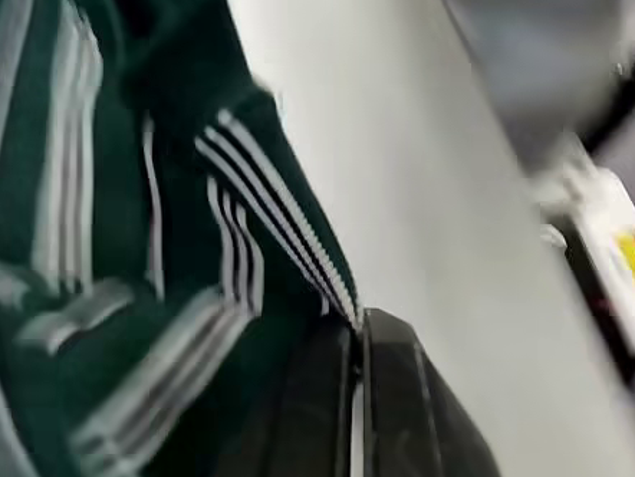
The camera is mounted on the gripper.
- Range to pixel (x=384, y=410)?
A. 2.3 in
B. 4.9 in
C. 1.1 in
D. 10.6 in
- A.
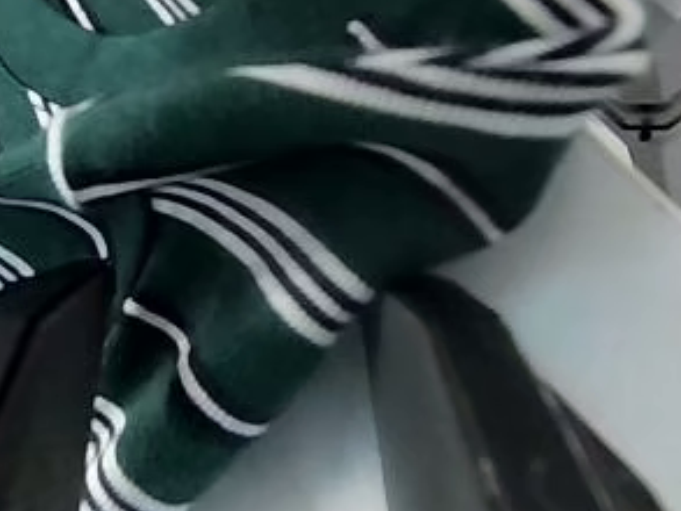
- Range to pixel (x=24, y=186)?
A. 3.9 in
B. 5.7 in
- A.
